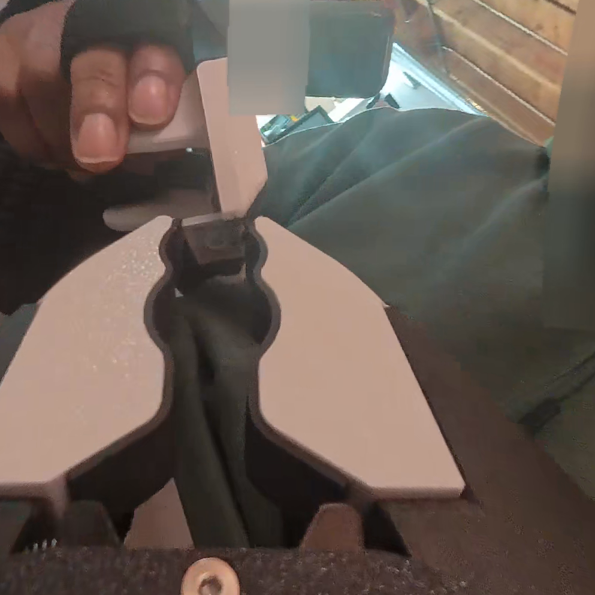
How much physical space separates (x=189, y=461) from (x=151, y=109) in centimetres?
20.0

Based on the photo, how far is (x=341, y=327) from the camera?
9.3 centimetres

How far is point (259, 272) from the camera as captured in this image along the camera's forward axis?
10.5 cm

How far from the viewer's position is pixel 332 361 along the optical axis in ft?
0.279

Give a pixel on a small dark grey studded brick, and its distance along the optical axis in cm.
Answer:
(213,242), 13.7 cm

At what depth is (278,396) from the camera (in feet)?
0.254

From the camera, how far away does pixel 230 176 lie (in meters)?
0.128

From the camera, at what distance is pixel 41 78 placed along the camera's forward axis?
0.161m

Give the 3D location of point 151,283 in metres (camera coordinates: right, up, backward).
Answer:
(-0.030, 0.003, -0.095)

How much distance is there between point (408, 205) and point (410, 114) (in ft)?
0.350

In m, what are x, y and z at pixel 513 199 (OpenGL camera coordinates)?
(0.134, 0.065, -0.329)

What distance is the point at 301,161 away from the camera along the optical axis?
1.317ft

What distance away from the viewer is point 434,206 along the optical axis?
337 millimetres

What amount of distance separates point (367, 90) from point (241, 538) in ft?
0.761
